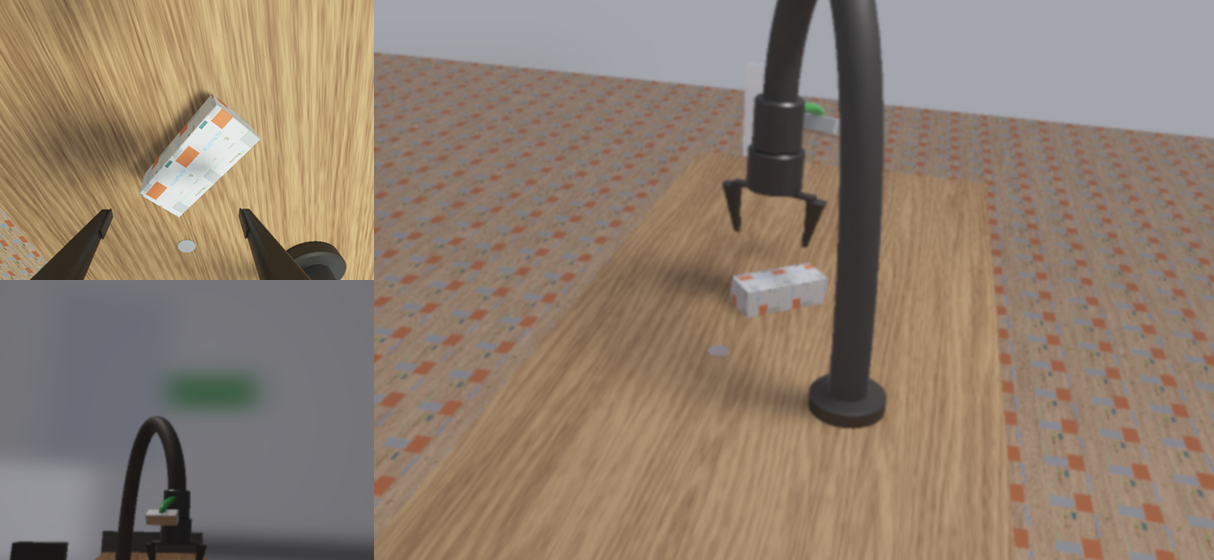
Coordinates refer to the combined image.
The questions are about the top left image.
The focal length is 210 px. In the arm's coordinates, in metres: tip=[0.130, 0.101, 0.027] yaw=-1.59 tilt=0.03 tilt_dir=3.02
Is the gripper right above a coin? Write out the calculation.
Coin: at (186, 245)
Where the gripper would land: (178, 170)
Gap right in the image ≈ 0.005 m
Gap up in the image ≈ -0.155 m
Image right, in the arm's axes = (cos(yaw), sin(yaw)) = (cos(-1.59), sin(-1.59)) = (-0.019, -1.000)
Image up, in the arm's axes = (-sin(yaw), cos(yaw)) = (1.000, -0.019)
Move = gap right · image right + gap up · image up = 0.005 · (-0.019, -1.000) + (-0.155) · (1.000, -0.019) = (-0.155, -0.002) m
Target = tip + move = (0.130, 0.101) + (-0.155, -0.002) = (-0.025, 0.099) m
Distance to move = √((-0.155)² + (-0.002)²) = 0.155 m
Lined up (within 0.02 m)? 0.155 ≥ 0.02, so no
